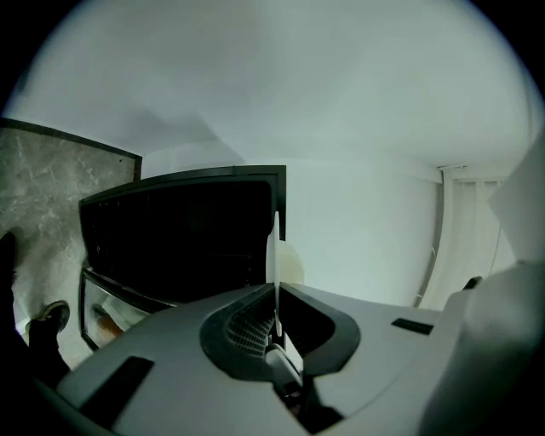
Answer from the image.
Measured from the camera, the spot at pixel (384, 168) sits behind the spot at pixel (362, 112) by 33.0 cm.
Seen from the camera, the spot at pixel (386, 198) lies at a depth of 74.3 cm.
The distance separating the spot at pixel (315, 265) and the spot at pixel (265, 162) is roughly 69.6 cm.
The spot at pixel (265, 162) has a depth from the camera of 67.4 cm.
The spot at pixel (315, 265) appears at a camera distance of 77.7 cm.
